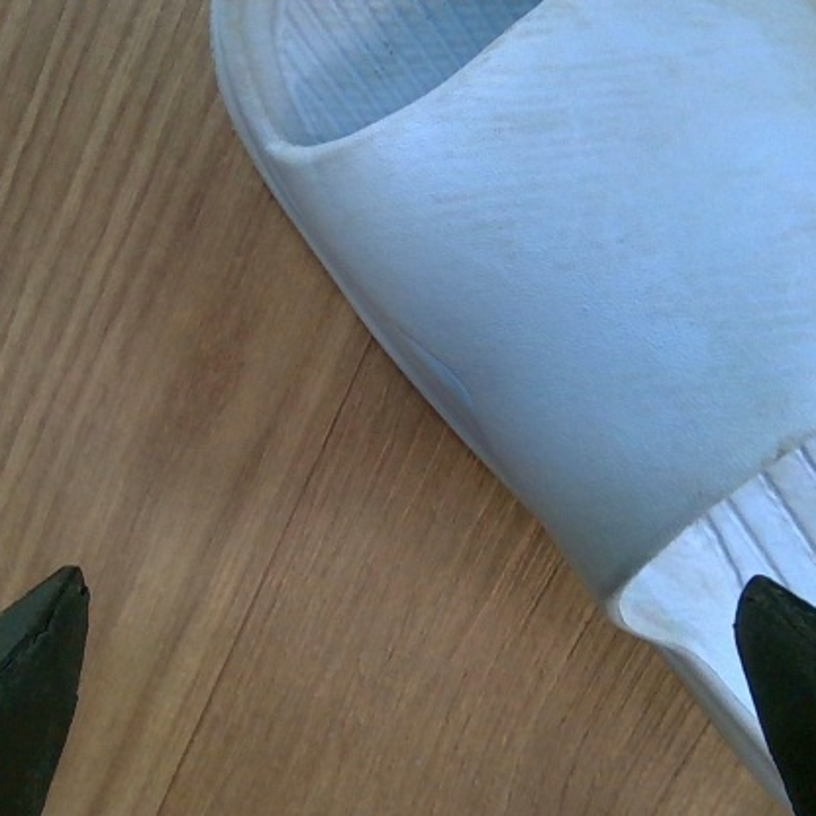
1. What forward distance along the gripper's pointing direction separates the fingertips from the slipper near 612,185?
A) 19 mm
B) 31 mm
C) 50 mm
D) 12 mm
B)
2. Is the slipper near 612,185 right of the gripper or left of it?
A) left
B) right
B)
